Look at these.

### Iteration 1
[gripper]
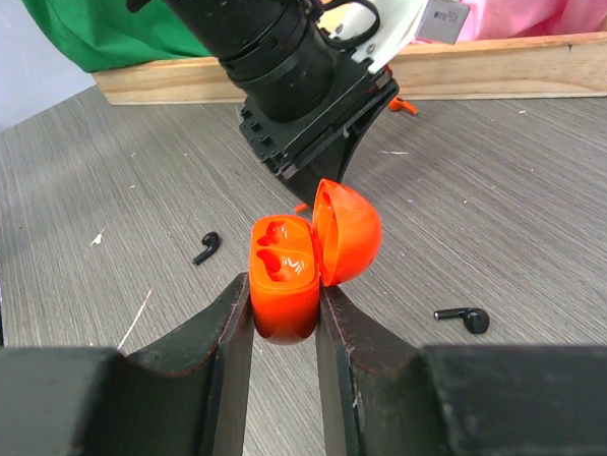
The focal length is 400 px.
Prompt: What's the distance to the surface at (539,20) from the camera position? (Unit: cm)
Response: 35.8


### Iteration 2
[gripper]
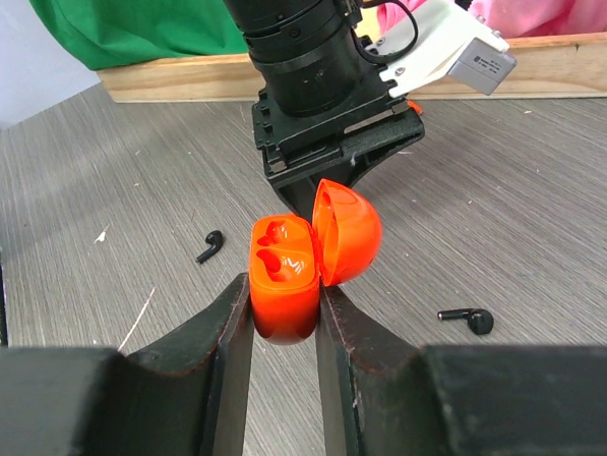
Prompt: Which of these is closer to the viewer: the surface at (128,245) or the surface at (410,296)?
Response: surface at (410,296)

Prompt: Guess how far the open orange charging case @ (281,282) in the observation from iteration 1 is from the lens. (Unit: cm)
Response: 11.3

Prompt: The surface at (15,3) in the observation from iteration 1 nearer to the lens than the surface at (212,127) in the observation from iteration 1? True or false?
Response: false

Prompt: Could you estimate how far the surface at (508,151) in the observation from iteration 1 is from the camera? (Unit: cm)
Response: 34.5

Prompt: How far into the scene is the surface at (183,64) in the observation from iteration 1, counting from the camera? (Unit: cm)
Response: 45.4

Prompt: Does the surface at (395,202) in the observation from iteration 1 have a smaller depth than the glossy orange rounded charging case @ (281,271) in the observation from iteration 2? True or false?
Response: false

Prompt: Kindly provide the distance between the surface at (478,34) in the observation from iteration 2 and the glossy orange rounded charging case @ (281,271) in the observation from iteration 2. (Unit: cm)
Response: 18.7

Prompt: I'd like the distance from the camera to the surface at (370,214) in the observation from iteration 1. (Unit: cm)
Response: 11.4

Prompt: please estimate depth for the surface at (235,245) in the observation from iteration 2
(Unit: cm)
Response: 33.7

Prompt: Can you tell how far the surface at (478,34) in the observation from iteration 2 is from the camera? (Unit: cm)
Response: 21.9

